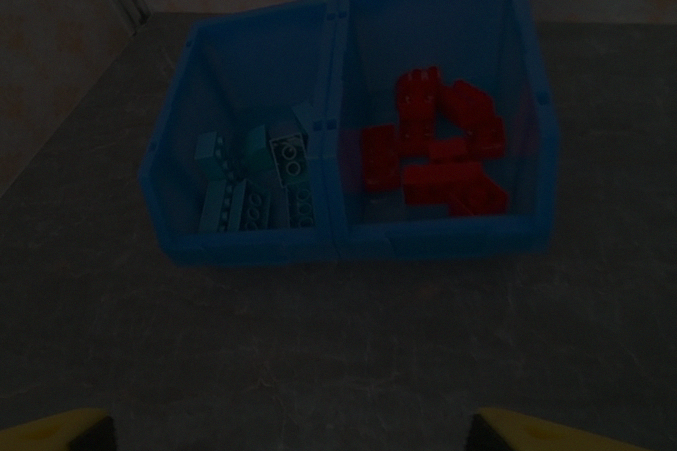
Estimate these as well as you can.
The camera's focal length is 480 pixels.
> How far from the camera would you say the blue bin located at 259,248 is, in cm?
39.4 centimeters
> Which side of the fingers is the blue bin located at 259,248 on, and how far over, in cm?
left by 2.4 centimeters
